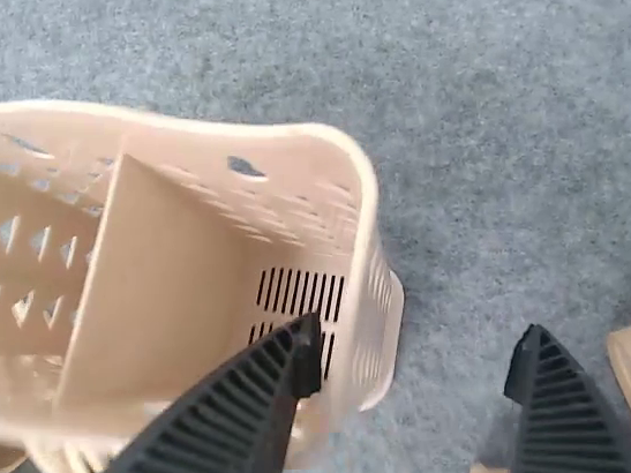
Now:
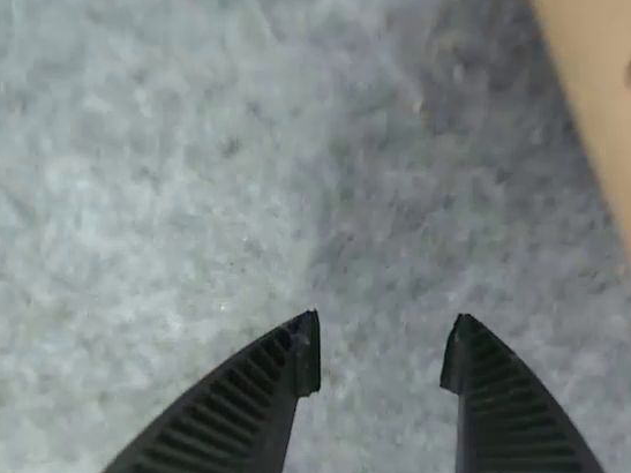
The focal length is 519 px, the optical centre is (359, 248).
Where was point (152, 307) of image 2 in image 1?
out of view
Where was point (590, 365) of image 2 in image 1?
out of view
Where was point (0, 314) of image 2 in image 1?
out of view
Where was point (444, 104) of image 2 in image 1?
out of view
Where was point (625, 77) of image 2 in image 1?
out of view
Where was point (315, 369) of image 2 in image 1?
on the gripper
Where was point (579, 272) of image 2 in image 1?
out of view
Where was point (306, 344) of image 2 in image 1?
on the gripper
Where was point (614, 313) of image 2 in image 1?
out of view
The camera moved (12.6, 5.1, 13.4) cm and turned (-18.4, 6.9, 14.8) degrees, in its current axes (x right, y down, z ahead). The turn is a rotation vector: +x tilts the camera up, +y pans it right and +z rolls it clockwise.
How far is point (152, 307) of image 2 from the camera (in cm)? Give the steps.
Match in image 1: out of view, so can't triangulate
Depth by eye ≈ 14.5 cm
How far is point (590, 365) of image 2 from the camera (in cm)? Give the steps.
Match in image 1: out of view, so can't triangulate
Depth by eye ≈ 14.5 cm
